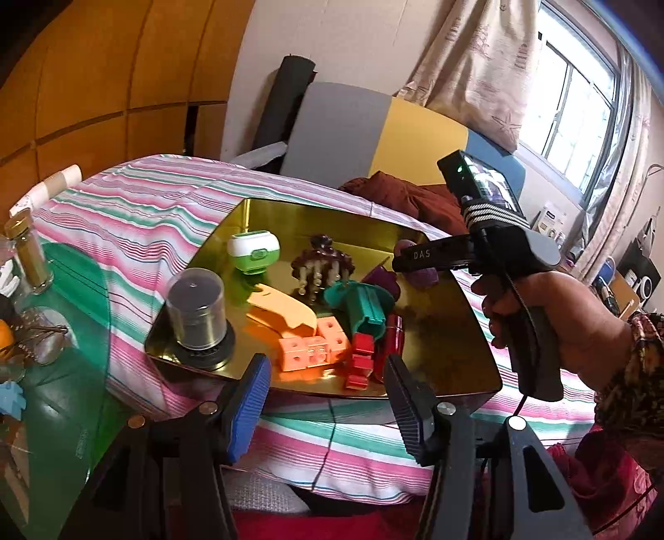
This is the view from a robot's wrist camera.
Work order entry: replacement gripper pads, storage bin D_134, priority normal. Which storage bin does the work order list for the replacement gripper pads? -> D_134
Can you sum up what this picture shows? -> A hand holds a black handheld device beside a gold tray of colourful plastic objects on a cloth-covered table, with black gripper jaws in the foreground.
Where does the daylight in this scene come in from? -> The window at upper right
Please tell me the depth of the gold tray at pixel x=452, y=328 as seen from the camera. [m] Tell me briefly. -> Depth: 0.254 m.
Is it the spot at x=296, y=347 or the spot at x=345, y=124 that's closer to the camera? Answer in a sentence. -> The spot at x=296, y=347 is closer to the camera.
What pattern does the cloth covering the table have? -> It has stripes in pink, green, white and other colours.
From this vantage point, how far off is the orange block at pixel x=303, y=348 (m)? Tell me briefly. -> Approximately 0.192 m.
